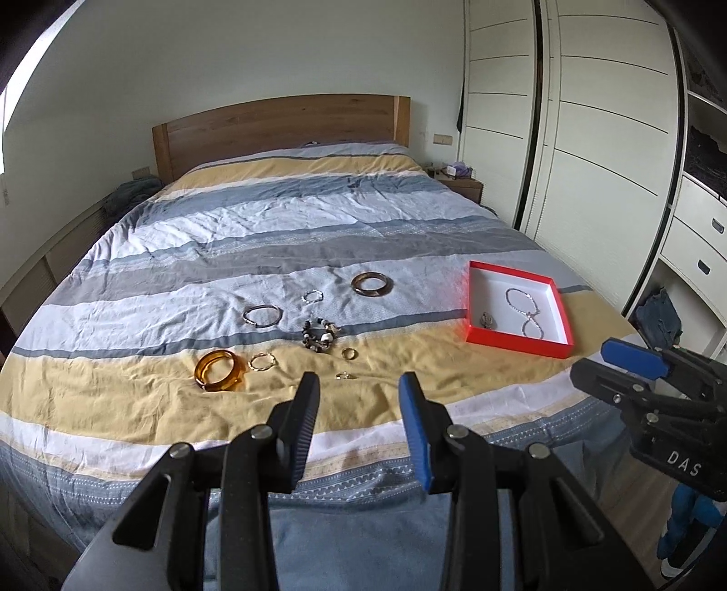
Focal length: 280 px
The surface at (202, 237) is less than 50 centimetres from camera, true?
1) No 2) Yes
1
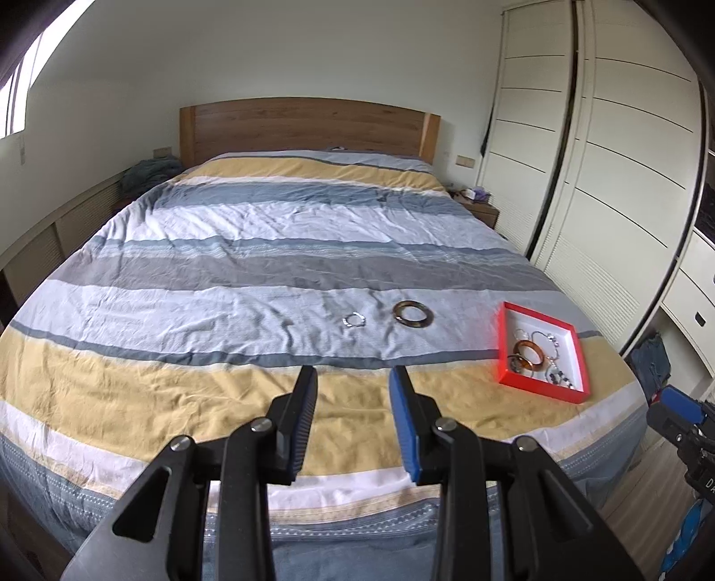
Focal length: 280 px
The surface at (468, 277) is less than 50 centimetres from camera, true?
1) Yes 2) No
2
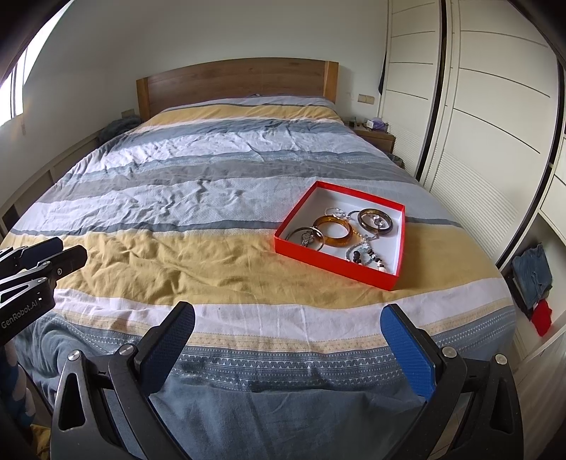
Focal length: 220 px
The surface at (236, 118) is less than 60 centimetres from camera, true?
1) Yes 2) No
2
